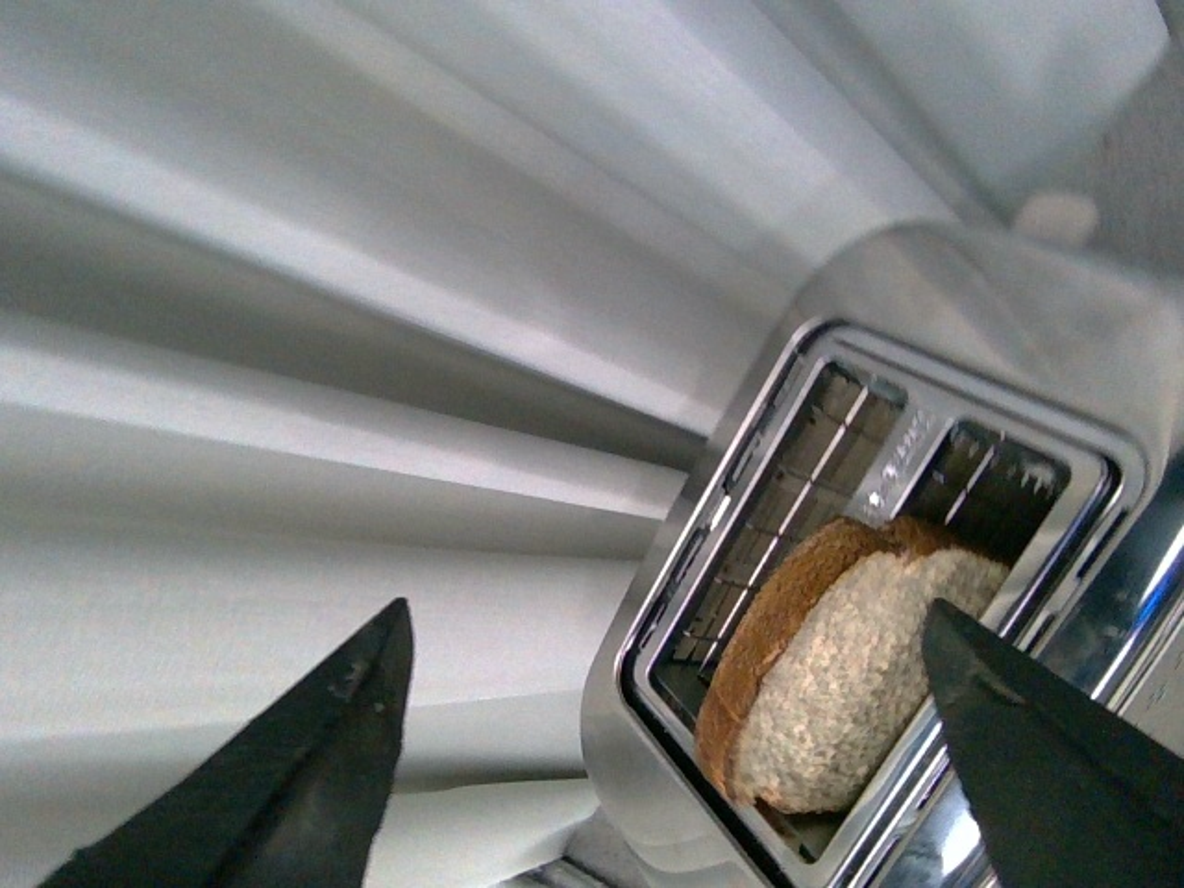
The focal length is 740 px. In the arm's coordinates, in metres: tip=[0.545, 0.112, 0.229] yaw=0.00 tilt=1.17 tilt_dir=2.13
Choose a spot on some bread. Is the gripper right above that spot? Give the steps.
Bread: pixel (831, 676)
Spot straight below the gripper: (1064, 676)
Error right in the picture ≈ -0.051 m
Error up in the picture ≈ 0.002 m
Picture right, in the arm's axes = (cos(yaw), sin(yaw)) = (cos(0.00), sin(0.00)) = (1.000, 0.000)
Picture up, in the arm's axes = (-sin(yaw), cos(yaw)) = (0.000, 1.000)
Move = error right * picture right + error up * picture up = -0.051 * (1.000, 0.000) + 0.002 * (0.000, 1.000) = (-0.051, 0.002) m
Target = tip + move = (0.545, 0.112) + (-0.051, 0.002) = (0.494, 0.114) m
Length of the move = sqrt((-0.051)^2 + 0.002^2) = 0.051 m
Lined up (within 0.02 m)? 0.051 >= 0.02, so no
